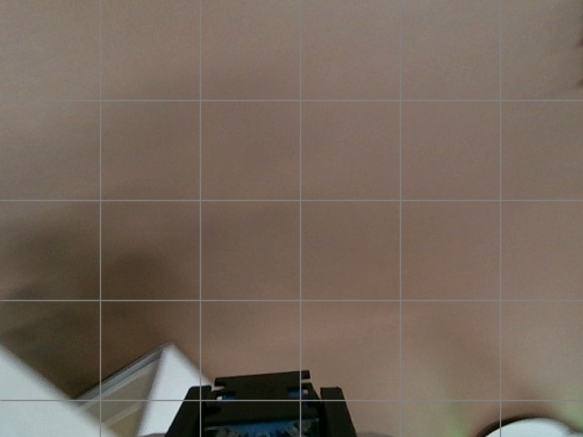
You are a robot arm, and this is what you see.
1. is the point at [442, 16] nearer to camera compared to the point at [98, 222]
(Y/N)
Y.
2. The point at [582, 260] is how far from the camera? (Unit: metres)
0.507 m, roughly.
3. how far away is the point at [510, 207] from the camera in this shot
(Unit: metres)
Looks like 0.478 m.
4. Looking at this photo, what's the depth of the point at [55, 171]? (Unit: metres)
Maybe 0.448 m.
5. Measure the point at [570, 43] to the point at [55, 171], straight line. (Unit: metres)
Around 0.492 m.
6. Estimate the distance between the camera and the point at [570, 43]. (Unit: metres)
Approximately 0.416 m.
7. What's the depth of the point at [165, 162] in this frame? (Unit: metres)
Roughly 0.449 m.
